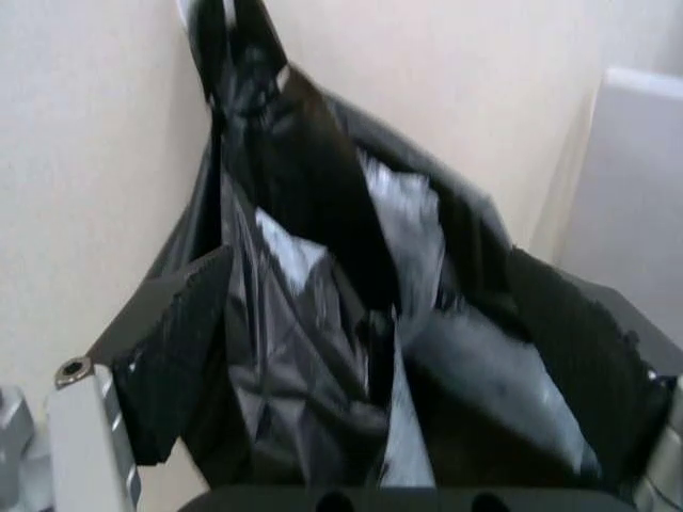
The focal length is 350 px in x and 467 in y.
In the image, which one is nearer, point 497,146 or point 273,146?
point 273,146

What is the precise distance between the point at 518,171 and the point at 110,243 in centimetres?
57.8

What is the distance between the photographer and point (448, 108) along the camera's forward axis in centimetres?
43.6

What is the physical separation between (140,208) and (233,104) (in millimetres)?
101

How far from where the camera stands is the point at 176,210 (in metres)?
0.291

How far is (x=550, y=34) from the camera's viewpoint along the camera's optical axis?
501 millimetres

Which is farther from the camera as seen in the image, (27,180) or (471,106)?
(471,106)

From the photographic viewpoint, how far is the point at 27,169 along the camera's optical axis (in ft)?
0.750

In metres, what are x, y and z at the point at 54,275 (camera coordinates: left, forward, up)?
(0.214, 0.258, -0.010)

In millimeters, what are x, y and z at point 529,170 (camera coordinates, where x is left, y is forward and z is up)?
(-331, 601, 114)

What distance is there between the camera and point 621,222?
25.39 inches

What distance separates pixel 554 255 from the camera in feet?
2.551

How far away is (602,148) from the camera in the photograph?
2.091 feet

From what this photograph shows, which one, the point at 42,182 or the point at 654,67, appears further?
the point at 654,67

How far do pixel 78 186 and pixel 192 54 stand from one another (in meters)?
0.109

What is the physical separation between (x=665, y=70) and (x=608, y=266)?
0.371 m

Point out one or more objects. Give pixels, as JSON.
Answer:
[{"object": "glossy garbage bag", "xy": [320, 321]}]

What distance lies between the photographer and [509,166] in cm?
56.1
